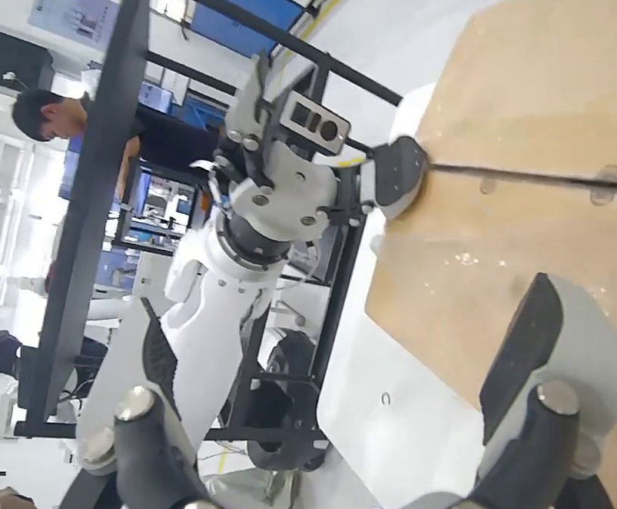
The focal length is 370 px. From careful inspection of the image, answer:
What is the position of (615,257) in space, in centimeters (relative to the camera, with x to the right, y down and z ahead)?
(12.1, 0.2, 13.1)

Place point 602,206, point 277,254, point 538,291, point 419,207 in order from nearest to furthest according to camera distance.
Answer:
point 538,291
point 602,206
point 419,207
point 277,254

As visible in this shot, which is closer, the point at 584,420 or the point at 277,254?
the point at 584,420

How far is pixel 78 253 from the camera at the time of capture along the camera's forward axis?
25.04 inches

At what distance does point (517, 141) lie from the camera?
184mm

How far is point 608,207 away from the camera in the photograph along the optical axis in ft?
0.448

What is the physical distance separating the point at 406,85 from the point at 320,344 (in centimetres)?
125.5

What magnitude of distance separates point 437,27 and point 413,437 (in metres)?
1.697

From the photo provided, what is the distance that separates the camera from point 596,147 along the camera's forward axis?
14.4 centimetres

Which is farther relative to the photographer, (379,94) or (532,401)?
(379,94)

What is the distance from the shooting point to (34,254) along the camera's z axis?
15.085ft

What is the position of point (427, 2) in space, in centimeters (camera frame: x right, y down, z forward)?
(54.5, -116.6, 166.2)

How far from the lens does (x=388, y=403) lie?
48.4cm

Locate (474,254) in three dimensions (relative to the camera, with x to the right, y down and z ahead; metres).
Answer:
(0.092, 0.002, 0.198)

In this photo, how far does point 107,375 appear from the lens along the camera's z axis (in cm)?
9.6

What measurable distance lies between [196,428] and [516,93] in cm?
37.6

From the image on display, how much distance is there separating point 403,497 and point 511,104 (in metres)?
0.440

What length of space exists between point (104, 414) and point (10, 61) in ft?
12.459

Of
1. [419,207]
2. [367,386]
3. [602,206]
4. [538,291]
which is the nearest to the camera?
[538,291]

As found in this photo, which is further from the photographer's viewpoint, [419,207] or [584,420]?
[419,207]

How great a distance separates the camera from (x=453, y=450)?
38.1 centimetres

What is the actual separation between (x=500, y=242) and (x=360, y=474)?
435 millimetres

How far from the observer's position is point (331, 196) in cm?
27.8
